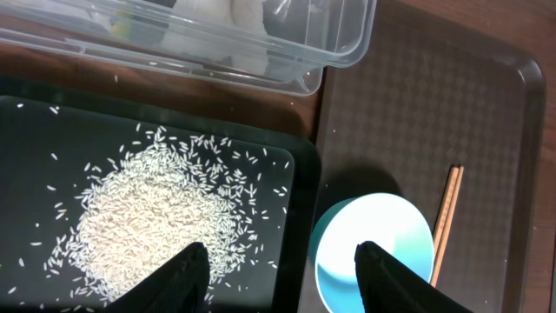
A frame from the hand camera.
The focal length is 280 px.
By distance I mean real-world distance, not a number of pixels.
Determine the distance from pixel (493, 75) to pixel (492, 222).
18.3 centimeters
Determine the distance from pixel (190, 259) to pixel (80, 266).
20.4 centimeters
Determine the distance from pixel (21, 157) to pixel (46, 157).
1.6 centimeters
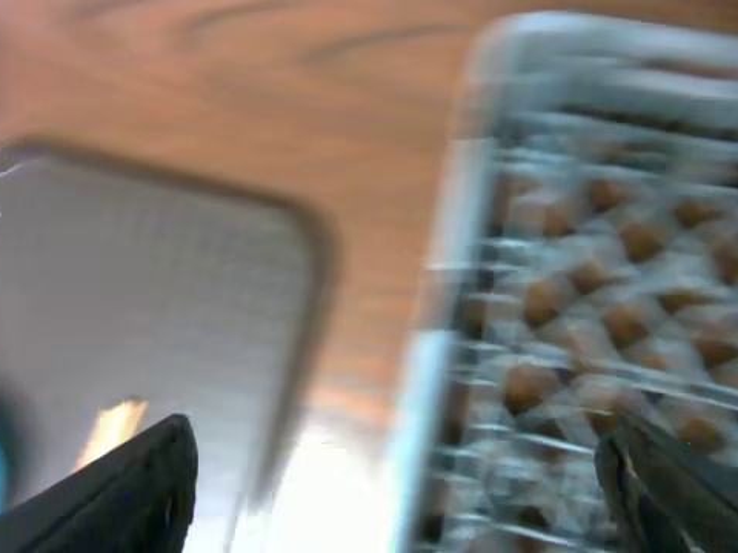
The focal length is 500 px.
Determine the distance from pixel (79, 349) to pixel (694, 171).
43.5 centimeters
Determine the distance from pixel (545, 283) to pixel (501, 529).
15.3 centimeters
Determine the distance from pixel (171, 311) to pixel (222, 25).
21.6 centimeters
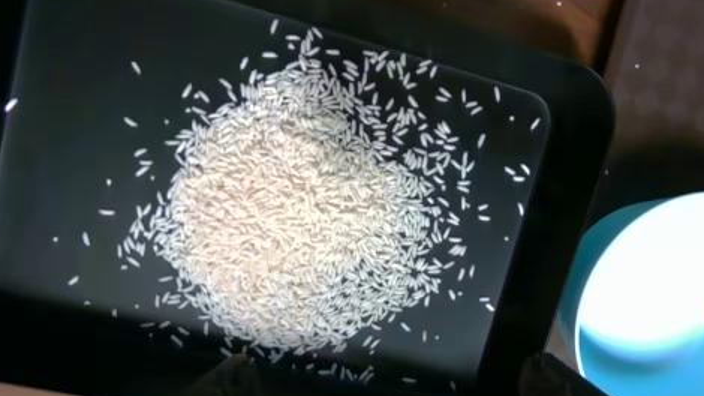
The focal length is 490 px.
Determine the distance from pixel (315, 212) to pixel (550, 197).
11.6 centimeters
Determine the distance from pixel (613, 341) to pixel (195, 282).
22.2 centimeters
Determine the distance from pixel (99, 59) to pixel (164, 311).
12.0 centimeters
